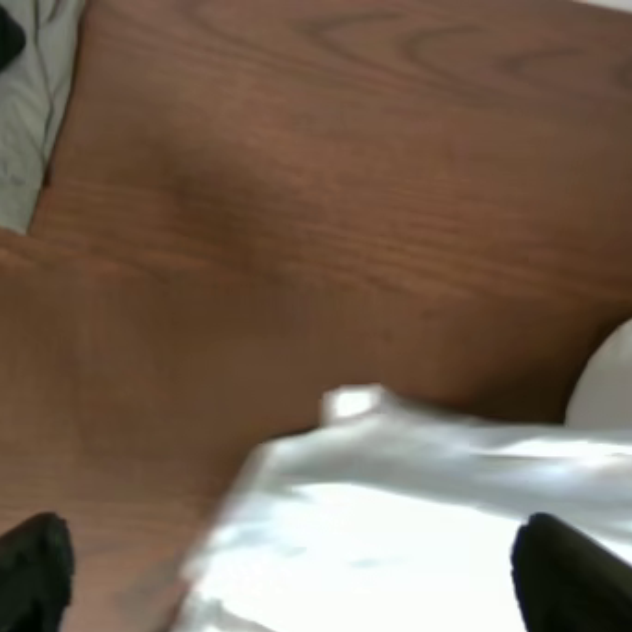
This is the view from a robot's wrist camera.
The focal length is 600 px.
- the white fabric at pixel x=348, y=571 lateral side relative to the gripper: right
- forward gap from the jaw tips along the gripper's pointing direction to the white fabric at pixel x=348, y=571: 0.21 m
- the white fabric at pixel x=348, y=571 height off gripper centerline, wrist view: down 0.24 m
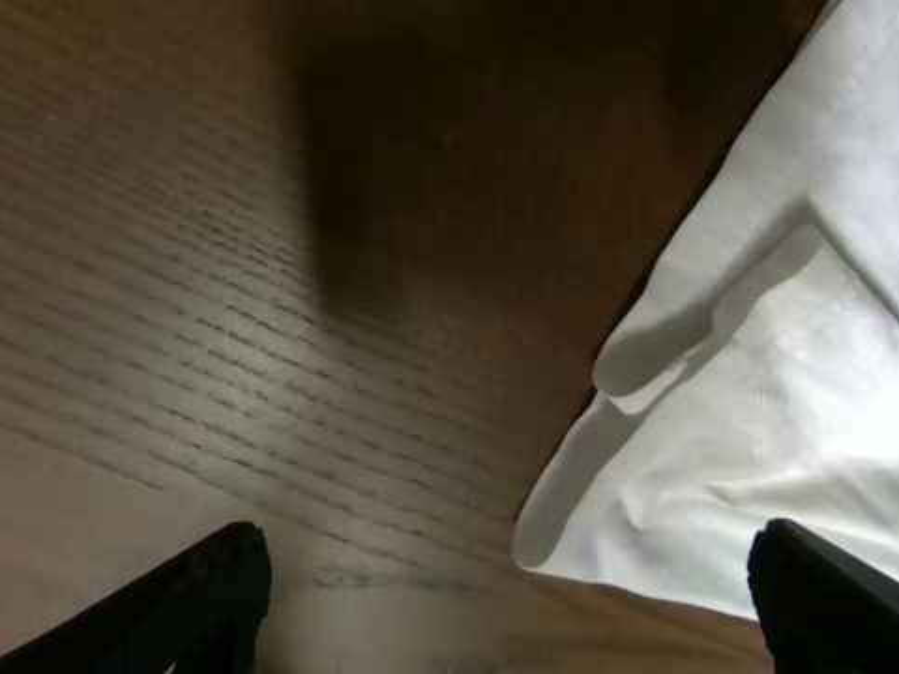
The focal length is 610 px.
- the white fabric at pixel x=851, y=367 lateral side relative to the gripper: right
- forward gap from the jaw tips along the gripper's pointing direction to the white fabric: 0.09 m
